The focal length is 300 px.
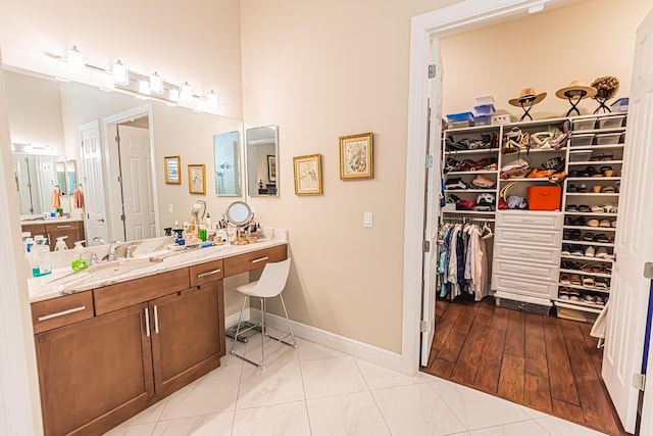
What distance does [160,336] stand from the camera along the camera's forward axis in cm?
192

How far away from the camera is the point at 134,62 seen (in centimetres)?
222

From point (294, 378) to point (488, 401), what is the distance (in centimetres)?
130

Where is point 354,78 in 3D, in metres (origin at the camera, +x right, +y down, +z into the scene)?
(0.21, -1.05, 2.28)

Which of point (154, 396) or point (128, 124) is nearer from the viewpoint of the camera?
point (154, 396)

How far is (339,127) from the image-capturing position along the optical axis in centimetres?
239

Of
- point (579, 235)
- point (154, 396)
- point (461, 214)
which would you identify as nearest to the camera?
point (154, 396)

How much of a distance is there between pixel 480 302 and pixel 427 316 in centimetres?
180

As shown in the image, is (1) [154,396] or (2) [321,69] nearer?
(1) [154,396]

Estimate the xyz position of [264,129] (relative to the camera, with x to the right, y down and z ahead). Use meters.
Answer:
(-0.58, -0.83, 2.85)

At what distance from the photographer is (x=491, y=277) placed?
367cm

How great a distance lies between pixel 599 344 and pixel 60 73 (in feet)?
14.3

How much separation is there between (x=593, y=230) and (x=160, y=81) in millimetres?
4257

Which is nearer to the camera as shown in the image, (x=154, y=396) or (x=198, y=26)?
(x=154, y=396)

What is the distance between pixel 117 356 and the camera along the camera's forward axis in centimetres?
172

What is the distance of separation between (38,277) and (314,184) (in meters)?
1.85

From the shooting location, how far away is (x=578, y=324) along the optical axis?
302 centimetres

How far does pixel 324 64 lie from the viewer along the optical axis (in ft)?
7.94

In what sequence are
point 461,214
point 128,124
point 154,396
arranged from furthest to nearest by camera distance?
point 461,214, point 128,124, point 154,396

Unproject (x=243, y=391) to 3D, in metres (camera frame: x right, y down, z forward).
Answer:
(-0.57, 1.18, 2.06)

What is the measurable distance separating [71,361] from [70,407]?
24 centimetres

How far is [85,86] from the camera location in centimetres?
198

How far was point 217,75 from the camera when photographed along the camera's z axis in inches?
109
